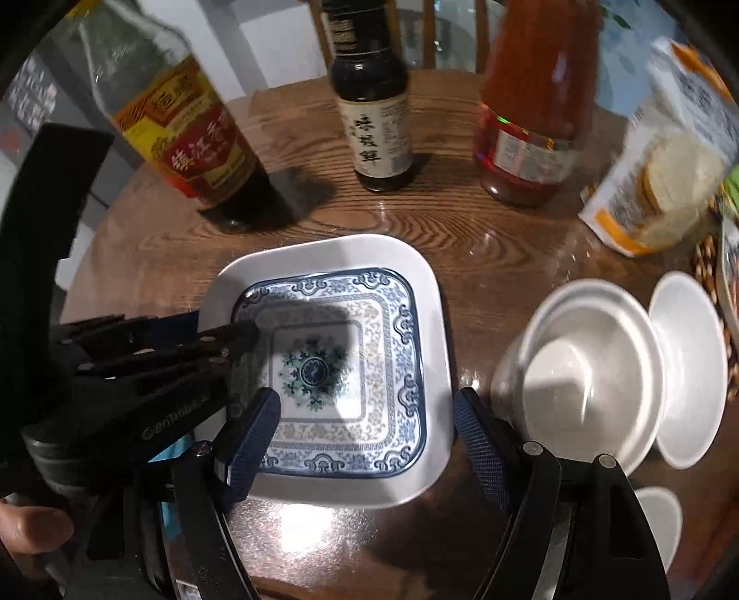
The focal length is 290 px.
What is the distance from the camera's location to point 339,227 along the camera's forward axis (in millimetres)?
176

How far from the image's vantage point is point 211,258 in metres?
0.187

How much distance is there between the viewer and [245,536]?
123mm

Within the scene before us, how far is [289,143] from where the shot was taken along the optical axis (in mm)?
217

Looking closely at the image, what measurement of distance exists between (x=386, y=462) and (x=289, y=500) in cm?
5.9

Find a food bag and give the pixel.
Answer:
(656, 176)

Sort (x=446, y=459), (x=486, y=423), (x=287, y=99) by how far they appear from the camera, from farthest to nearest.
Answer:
(x=287, y=99)
(x=446, y=459)
(x=486, y=423)

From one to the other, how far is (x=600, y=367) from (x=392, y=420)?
0.397ft

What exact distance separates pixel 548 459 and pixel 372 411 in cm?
8.9

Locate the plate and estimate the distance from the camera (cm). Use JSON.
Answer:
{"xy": [333, 369], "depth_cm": 14.7}

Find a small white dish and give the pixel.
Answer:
[661,517]

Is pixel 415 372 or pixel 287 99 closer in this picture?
pixel 415 372

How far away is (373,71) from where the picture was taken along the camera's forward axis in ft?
0.326

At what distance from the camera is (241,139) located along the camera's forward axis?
147mm

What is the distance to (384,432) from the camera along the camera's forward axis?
0.133 m

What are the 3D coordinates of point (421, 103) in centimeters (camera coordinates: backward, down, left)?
(-21.2, -20.1, -5.2)

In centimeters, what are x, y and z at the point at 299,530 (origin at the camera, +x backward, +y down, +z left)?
(-12.1, 11.9, 3.7)

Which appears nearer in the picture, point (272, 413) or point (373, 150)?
point (272, 413)

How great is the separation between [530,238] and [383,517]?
0.600 feet

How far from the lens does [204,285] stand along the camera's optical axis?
0.592 ft
